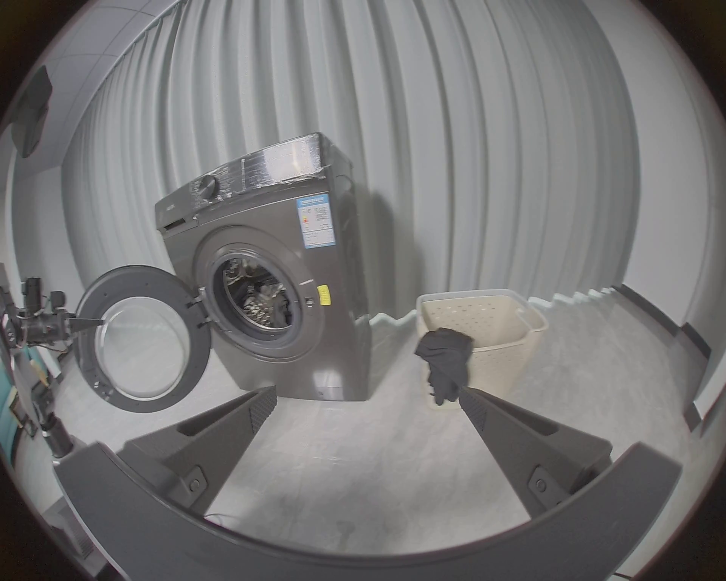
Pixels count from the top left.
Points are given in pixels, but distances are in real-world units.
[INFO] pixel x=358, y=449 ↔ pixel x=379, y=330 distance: 64.5 cm
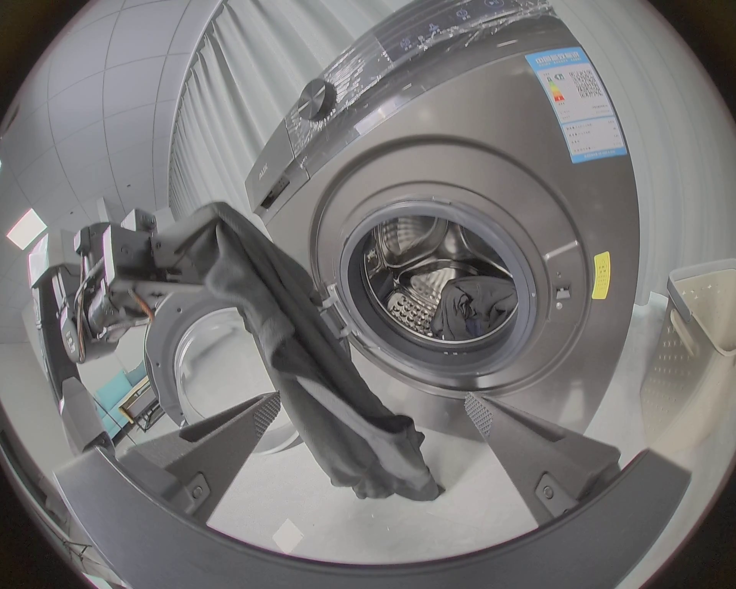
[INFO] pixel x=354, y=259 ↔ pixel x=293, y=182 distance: 17.2 cm
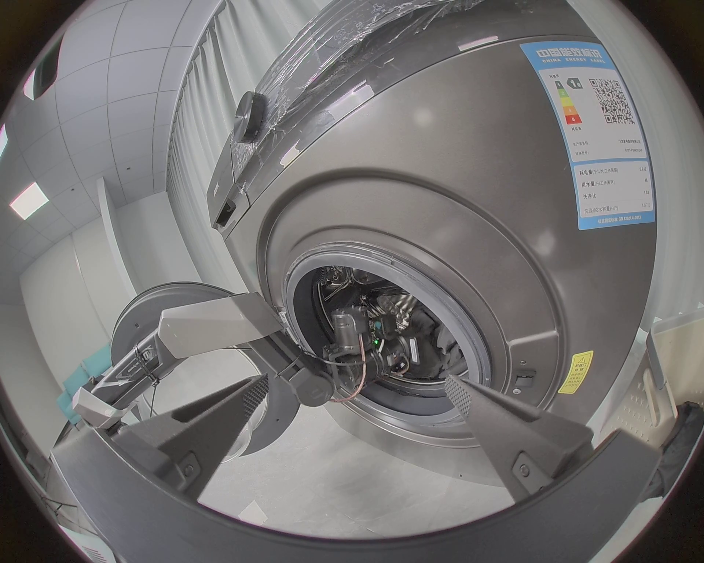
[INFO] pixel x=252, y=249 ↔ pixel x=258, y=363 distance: 22.5 cm
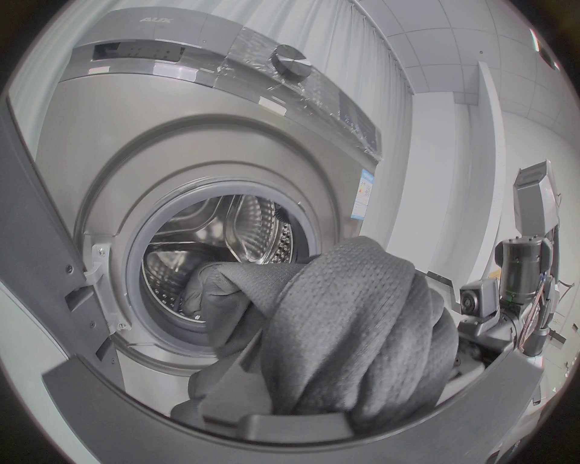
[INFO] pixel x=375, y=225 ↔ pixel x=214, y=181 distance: 187.2 cm
